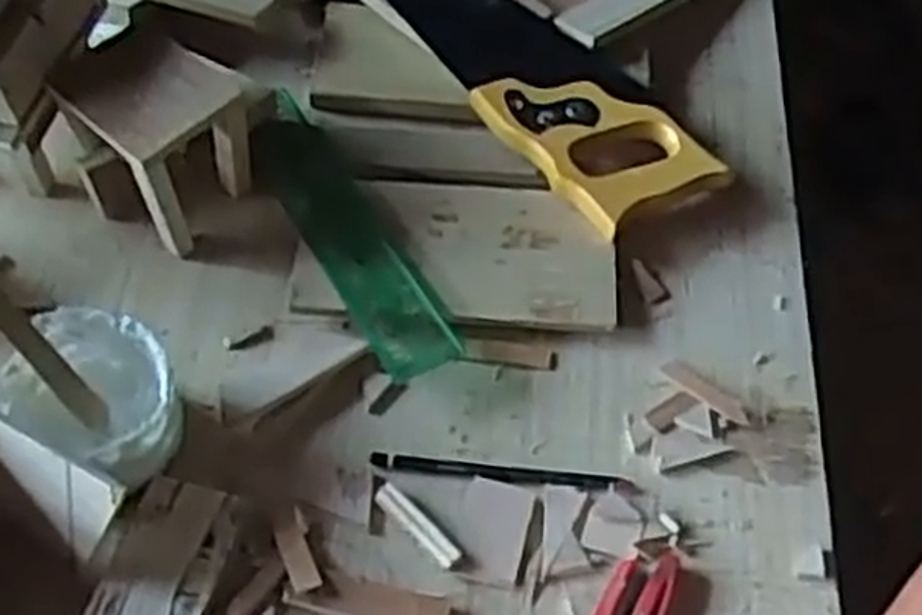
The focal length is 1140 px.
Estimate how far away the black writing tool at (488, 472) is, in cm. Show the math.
Opposite edges: (369, 460), (635, 487)
True size across the view ≈ 14.5 cm
Size in pixels = √((635 − 369)² + (487 − 460)²) = 267 px
Depth = focal length × true size ÷ size in pixels = 1140 × 14.5 ÷ 267 = 61.9 cm
